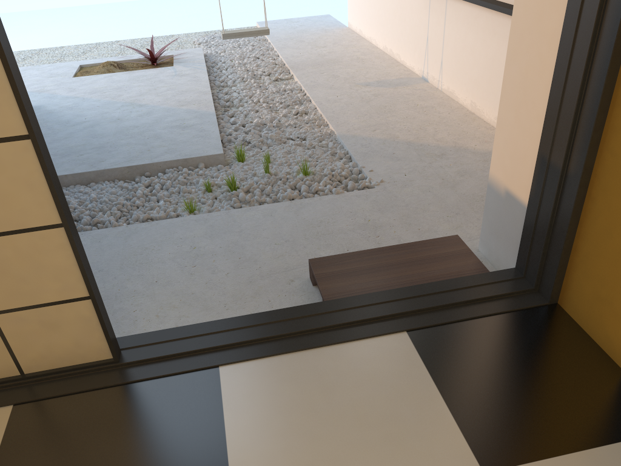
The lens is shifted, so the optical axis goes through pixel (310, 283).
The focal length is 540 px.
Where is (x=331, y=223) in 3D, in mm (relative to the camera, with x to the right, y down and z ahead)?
(110, -316, 2818)

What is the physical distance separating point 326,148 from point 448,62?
4.59ft

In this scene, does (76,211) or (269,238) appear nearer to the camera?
(269,238)

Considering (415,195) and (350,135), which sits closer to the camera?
(415,195)

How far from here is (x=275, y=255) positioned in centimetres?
260

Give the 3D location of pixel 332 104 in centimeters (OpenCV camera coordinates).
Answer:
(18, -149, 444)

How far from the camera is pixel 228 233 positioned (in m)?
2.80

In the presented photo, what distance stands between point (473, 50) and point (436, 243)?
2.22 meters

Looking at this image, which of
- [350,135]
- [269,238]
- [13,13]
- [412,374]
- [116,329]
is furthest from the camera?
[13,13]

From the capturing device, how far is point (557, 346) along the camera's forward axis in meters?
1.79

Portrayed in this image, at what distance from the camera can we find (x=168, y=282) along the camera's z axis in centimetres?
247

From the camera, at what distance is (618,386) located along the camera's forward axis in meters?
1.63

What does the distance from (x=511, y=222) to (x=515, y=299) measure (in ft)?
1.24

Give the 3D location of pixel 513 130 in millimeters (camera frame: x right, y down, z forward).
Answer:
(784, -591, 2070)

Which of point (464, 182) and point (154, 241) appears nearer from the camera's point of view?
point (154, 241)

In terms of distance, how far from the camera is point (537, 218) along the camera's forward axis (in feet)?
6.32

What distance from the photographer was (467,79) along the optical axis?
4.06 meters

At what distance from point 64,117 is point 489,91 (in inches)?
131

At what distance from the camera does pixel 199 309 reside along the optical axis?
229cm

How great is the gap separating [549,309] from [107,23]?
44.2 ft

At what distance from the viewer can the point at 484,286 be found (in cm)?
205

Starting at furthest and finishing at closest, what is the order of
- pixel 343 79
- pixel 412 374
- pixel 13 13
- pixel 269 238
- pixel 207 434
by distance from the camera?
pixel 13 13 → pixel 343 79 → pixel 269 238 → pixel 412 374 → pixel 207 434

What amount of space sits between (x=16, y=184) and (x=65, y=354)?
1.99 feet
